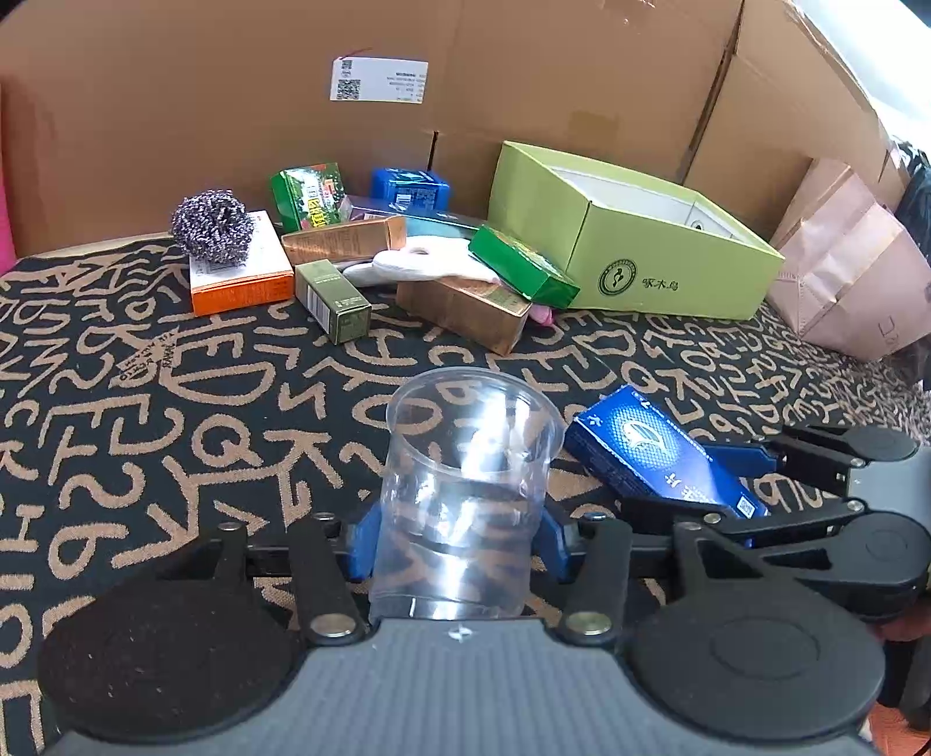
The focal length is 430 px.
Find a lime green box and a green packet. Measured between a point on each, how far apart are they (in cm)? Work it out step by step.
Lime green box: at (641, 242), depth ≈ 28.6 cm
Green packet: at (522, 266), depth ≈ 25.0 cm
Offset across the image ≈ 10.4 cm
Depth offset = 28.6 − 25.0 = 3.6 cm
Straight-line distance = √(offset across the image² + depth offset²) = √(10.4² + 3.6²) = 11.0 cm
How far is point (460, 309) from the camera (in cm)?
25.3
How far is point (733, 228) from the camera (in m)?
0.400
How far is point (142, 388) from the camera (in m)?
0.178
